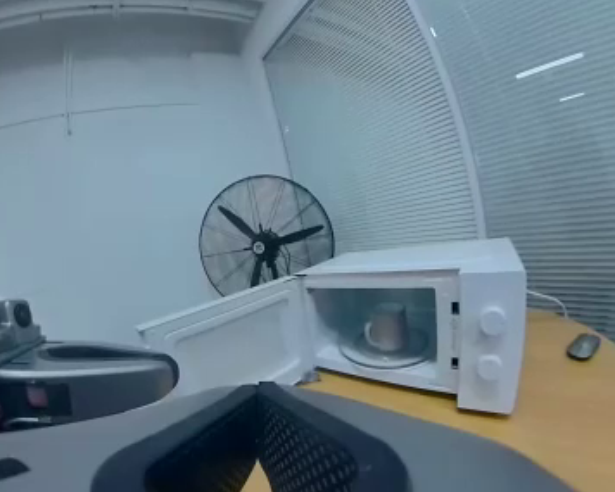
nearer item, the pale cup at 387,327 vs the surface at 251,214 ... pale cup at 387,327
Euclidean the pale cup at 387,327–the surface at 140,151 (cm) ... 166.9
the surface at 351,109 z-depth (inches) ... 49.1
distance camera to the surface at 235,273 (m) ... 1.449
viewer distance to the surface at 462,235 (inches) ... 38.5
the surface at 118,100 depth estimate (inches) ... 52.0
